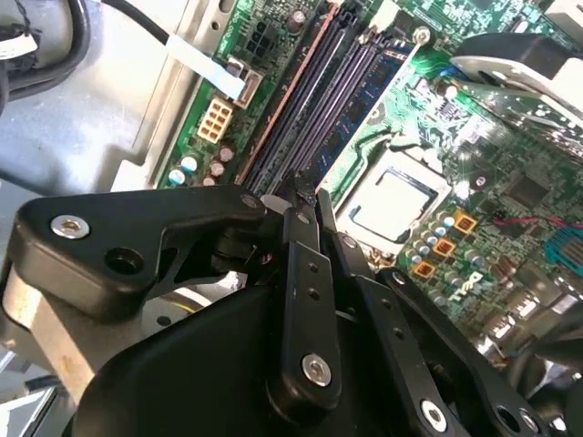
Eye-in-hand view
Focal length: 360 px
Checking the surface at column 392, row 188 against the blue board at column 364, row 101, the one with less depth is the blue board at column 364, row 101.
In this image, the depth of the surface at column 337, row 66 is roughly 16.6 centimeters.
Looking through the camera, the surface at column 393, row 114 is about 18.3 centimeters away.
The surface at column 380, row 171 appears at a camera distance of 19.3 centimeters.
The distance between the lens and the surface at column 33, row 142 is 19.6 centimeters.
